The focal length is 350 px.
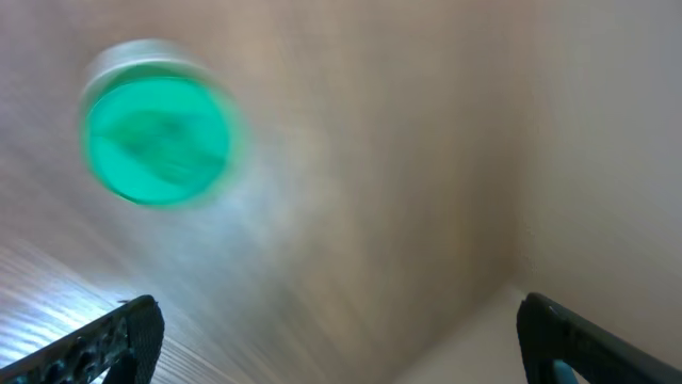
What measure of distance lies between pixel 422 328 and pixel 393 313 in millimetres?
118

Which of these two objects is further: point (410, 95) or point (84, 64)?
point (410, 95)

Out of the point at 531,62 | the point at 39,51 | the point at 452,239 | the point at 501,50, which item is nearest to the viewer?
the point at 39,51

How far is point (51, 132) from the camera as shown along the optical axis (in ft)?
0.657

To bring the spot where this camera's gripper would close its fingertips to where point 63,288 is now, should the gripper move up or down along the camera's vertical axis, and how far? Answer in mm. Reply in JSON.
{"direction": "down", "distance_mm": 36}

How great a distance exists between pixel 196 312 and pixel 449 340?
55.0 cm

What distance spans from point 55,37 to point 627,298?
2.338ft

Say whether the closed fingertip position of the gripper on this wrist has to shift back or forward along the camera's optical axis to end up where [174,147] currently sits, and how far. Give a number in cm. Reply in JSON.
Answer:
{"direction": "forward", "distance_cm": 6.2}

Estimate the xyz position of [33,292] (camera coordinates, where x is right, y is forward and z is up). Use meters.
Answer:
(-0.216, 0.240, -0.070)

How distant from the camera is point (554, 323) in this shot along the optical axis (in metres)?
0.080

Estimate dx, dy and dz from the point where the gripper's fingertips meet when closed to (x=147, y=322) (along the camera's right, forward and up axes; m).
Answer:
(-0.049, -0.008, 0.000)

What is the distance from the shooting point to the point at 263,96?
25.5 centimetres

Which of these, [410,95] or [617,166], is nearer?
[410,95]

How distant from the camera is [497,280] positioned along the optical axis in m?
0.667

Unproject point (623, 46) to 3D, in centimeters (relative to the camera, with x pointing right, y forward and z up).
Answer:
(27.6, 33.5, 14.3)

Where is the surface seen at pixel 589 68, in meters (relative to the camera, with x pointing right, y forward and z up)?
(0.272, 0.375, 0.135)

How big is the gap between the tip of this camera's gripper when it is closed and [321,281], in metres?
0.307

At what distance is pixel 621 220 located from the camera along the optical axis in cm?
44.6

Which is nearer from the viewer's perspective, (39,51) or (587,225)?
(39,51)

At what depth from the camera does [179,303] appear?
12.15 inches

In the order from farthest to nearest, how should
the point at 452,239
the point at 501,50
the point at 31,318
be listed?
the point at 452,239, the point at 501,50, the point at 31,318

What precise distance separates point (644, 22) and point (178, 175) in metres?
0.408

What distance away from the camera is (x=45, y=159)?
0.205 m

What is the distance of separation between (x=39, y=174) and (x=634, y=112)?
519 millimetres

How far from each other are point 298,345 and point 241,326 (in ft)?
0.324

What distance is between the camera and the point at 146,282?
281 mm

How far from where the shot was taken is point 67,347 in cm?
6.6
